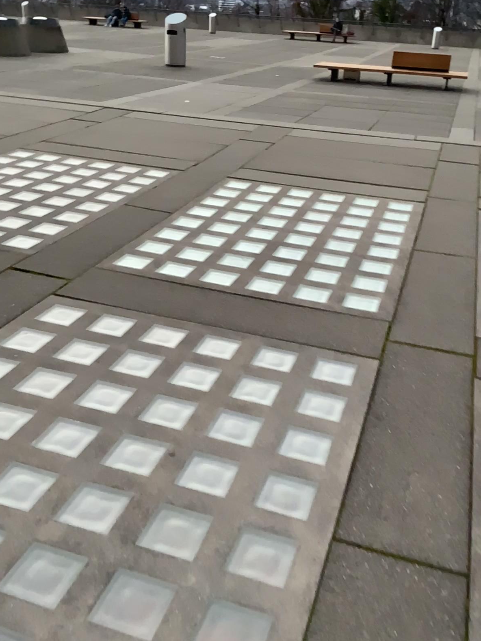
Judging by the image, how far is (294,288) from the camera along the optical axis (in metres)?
3.57

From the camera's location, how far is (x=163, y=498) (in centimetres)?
208

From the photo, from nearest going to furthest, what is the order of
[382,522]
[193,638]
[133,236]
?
[193,638], [382,522], [133,236]

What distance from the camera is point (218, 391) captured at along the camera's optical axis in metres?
2.66

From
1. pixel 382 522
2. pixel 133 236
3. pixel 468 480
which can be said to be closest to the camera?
pixel 382 522

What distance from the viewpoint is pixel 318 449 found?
2345 mm

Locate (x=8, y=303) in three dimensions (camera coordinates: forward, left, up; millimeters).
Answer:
(3262, 1162, 86)

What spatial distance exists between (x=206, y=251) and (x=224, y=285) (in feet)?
1.61

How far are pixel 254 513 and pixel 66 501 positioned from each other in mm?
589

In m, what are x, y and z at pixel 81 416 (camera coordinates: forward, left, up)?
(2.45, 0.60, -0.36)

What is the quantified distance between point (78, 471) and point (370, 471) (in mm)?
984

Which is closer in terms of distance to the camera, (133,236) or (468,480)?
(468,480)

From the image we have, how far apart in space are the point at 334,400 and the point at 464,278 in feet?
5.28

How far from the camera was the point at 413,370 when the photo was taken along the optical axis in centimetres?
286

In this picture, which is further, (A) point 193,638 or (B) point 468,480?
(B) point 468,480

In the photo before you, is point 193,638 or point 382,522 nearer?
point 193,638

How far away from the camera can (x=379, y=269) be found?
12.7ft

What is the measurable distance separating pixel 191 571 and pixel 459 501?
899mm

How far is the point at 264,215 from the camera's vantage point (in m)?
4.63

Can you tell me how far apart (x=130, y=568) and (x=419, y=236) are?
3.21m

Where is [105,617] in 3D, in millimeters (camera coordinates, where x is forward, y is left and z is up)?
(1694, 345, -758)

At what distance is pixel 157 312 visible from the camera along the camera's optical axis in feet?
10.6

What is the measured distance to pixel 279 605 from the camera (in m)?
1.74
